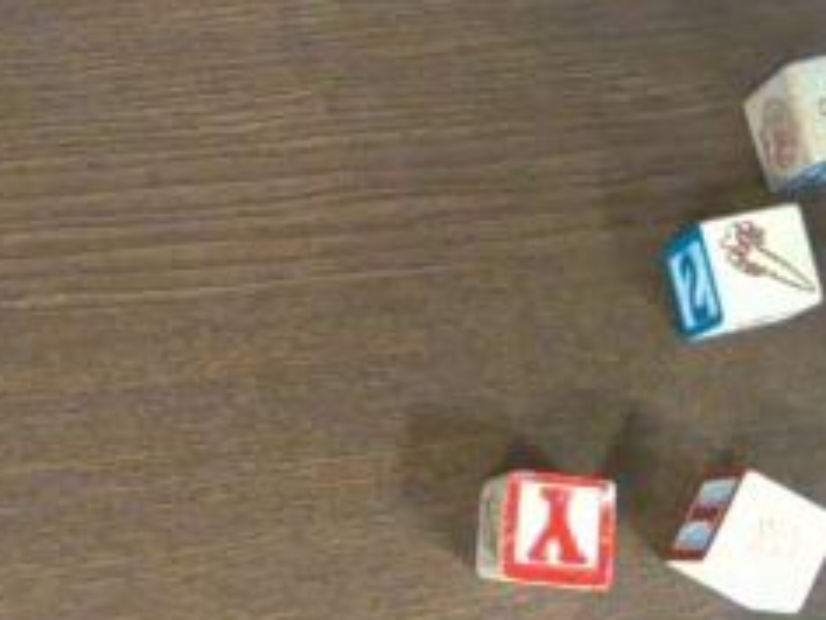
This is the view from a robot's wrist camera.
**Question:** What's the actual width across the red-faced cube at (547, 513)? A rough figure will do. Spell it out.
**Answer:** thirty-six millimetres

**Question:** Estimate the camera's range to the red-faced cube at (547, 513). A rough figure will do. Spell it out.
**Answer:** three hundred eleven millimetres

